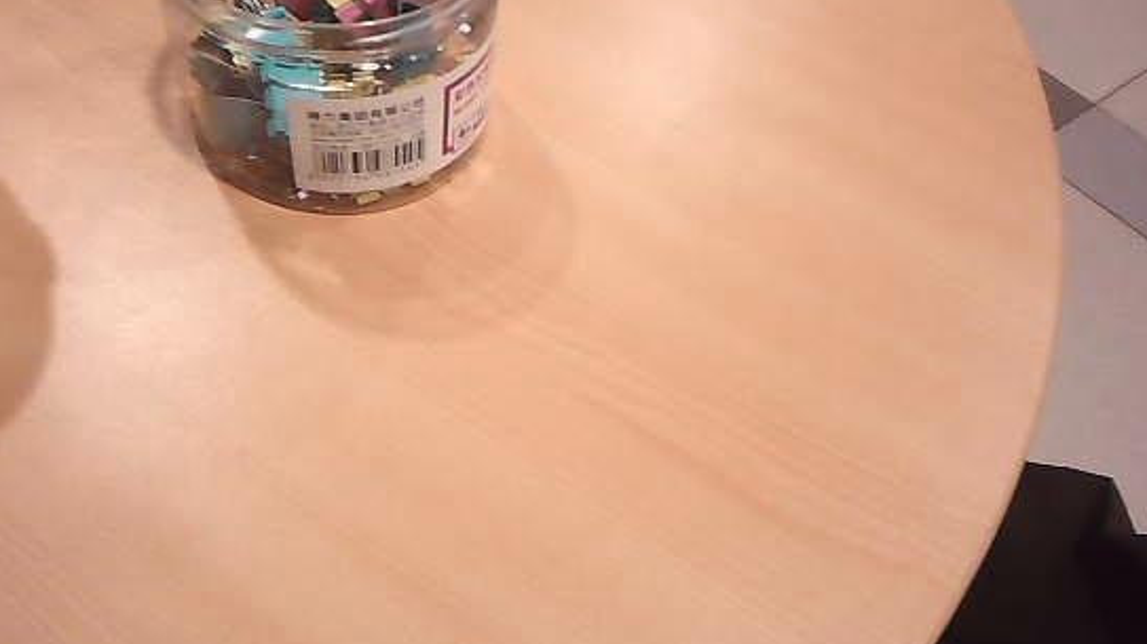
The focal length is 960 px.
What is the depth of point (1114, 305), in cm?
125.8
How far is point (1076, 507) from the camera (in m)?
0.50
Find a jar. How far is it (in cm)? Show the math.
Position in the image: (315, 115)
Opposite edges: (167, 23), (493, 23)
Apparent span = 493 - 167 = 326 px
Actual span ≈ 9.0 cm
Distance = focal length · actual span / apparent span = 960 · 9.0 / 326 = 26.5 cm
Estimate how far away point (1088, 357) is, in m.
1.20
